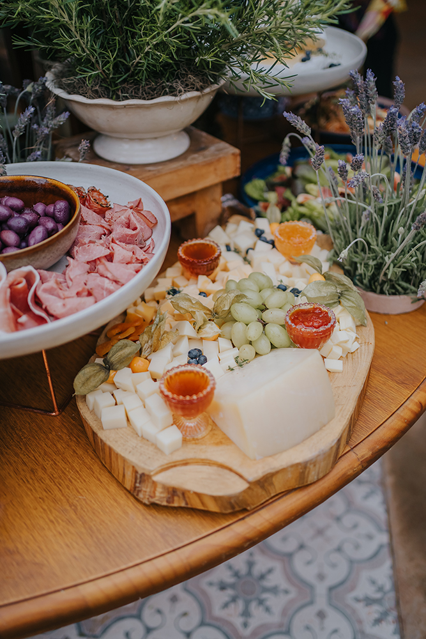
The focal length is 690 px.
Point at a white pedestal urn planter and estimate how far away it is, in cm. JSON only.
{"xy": [138, 123], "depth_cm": 105.8}
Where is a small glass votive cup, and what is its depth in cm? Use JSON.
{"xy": [189, 398], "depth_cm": 83.1}
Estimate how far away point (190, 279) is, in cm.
114.1
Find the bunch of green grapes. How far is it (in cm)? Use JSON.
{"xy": [258, 316], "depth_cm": 99.4}
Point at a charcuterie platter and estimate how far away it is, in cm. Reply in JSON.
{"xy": [217, 451], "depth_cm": 86.9}
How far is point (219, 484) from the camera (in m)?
0.835
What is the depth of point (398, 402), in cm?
98.8
